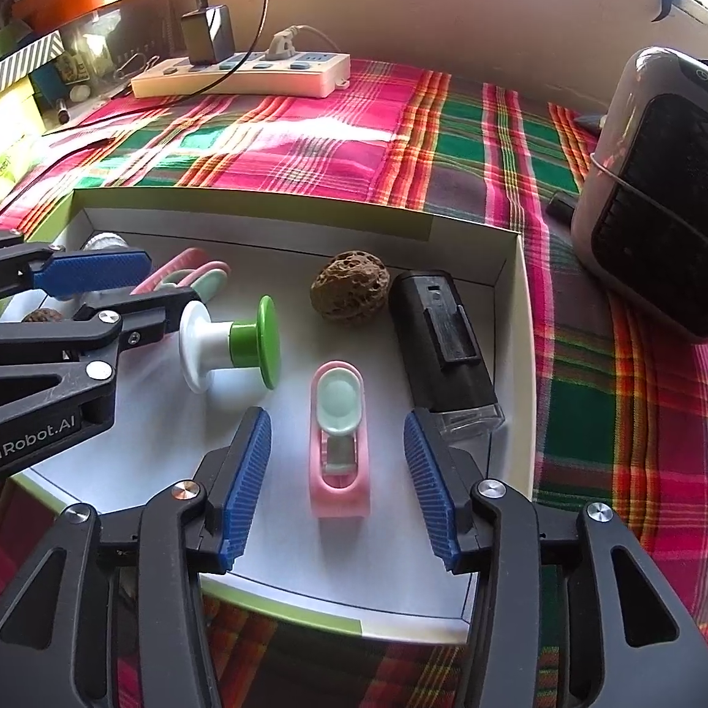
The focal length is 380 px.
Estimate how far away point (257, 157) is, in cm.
23.4
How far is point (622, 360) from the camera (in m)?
0.141
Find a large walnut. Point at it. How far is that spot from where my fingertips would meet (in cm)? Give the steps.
Where the fingertips would meet: pixel (337, 426), depth ≈ 12.9 cm
Large walnut: pixel (348, 291), depth ≈ 13.6 cm
Forward = object depth - fingertip depth = 13.6 - 12.9 = 0.7 cm
Right of the fingertips ≈ 0.4 cm
Down from the fingertips ≈ -4.8 cm
Straight-line distance = sqrt(forward^2 + right^2 + down^2) = sqrt(0.7^2 + 0.4^2 + (-4.8)^2) = 4.9 cm
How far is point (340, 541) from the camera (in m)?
0.109
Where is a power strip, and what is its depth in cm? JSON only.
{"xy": [307, 73], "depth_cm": 28.0}
